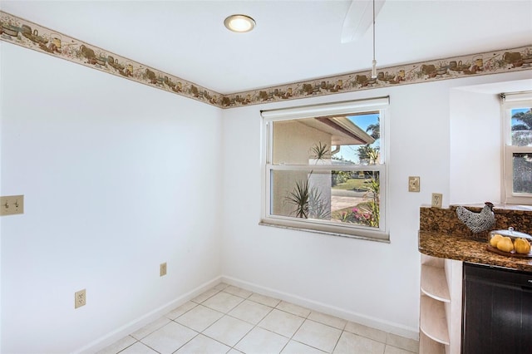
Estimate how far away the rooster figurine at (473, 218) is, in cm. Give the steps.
Edge pixels: (457, 217), (495, 217)
Physical span: about 24.7 cm
Span in pixels = 495 - 457 = 38 px
Focal length: about 260 px
Depth = focal length * physical span / span in pixels = 260 * 24.7 / 38 = 169.0 cm
